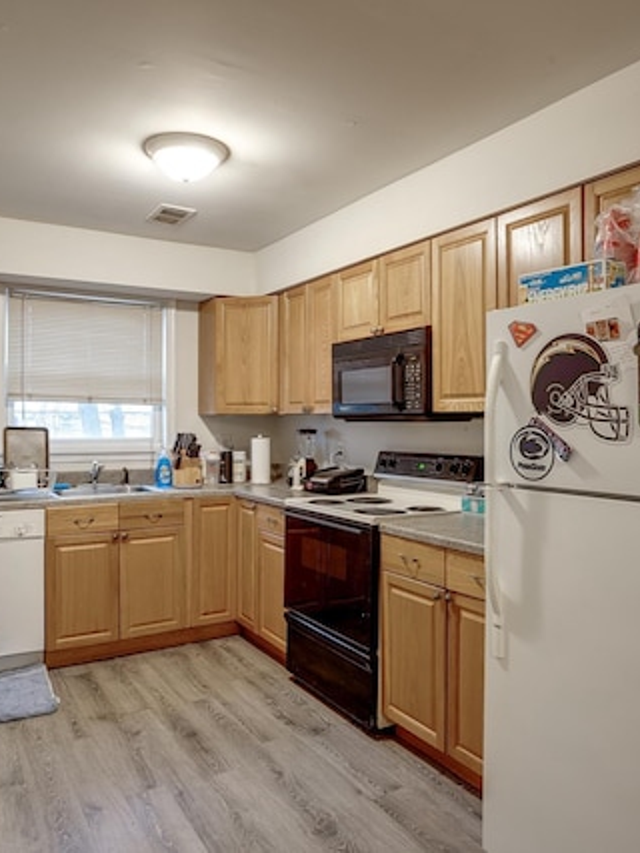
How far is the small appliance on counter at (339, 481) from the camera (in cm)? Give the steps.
Endpoints: (306, 481), (366, 480)
True size: about 34.5 cm
Size in the image = sqrt((366 - 306)^2 + (481 - 480)^2) = 60 px
Focal length: about 660 px
Distance = focal length * true size / size in the image = 660 * 34.5 / 60 = 379.5 cm
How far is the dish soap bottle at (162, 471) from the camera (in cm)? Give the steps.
Endpoints: (164, 449), (164, 488)
True size: about 25.7 cm
Size in the image = 488 - 449 = 39 px
Distance = focal length * true size / size in the image = 660 * 25.7 / 39 = 434.9 cm
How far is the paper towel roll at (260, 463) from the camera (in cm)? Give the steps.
Endpoints: (260, 435), (260, 484)
True size: about 33.4 cm
Size in the image = 484 - 435 = 49 px
Distance = focal length * true size / size in the image = 660 * 33.4 / 49 = 449.9 cm
